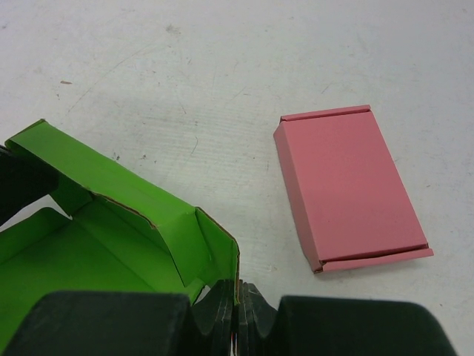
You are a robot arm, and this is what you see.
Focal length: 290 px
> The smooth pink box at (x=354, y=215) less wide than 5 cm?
no
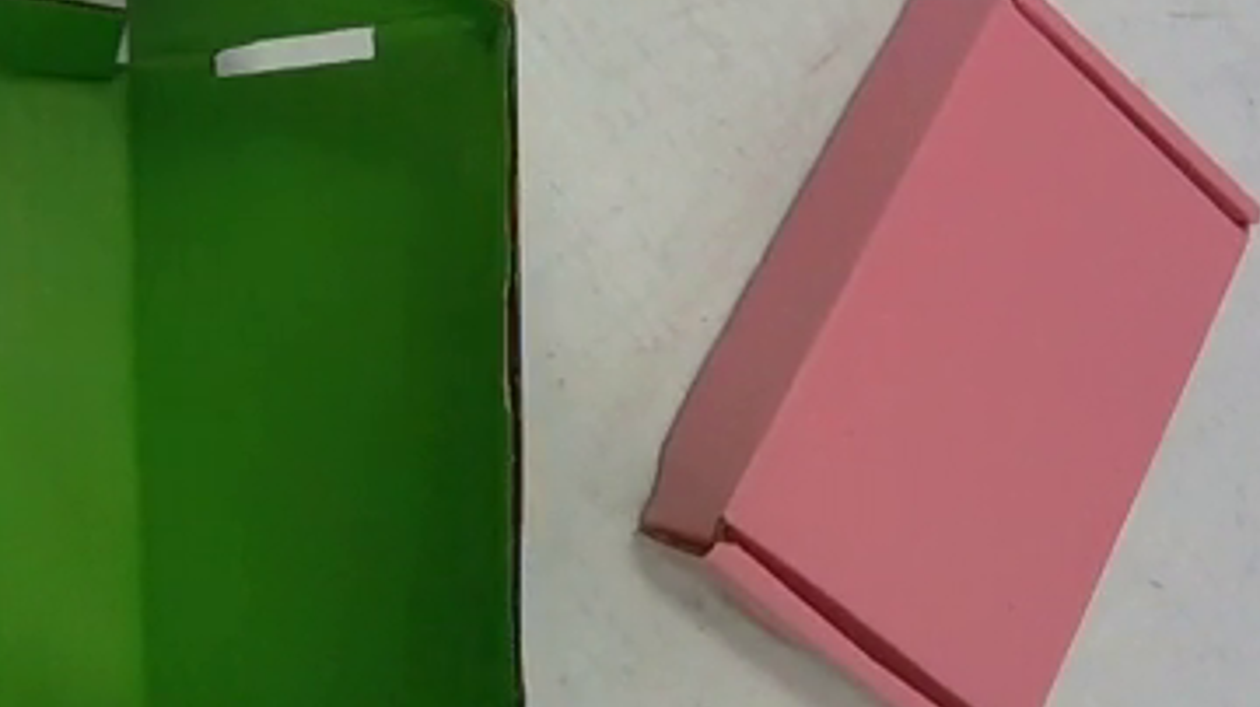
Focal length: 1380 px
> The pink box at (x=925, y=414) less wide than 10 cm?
yes
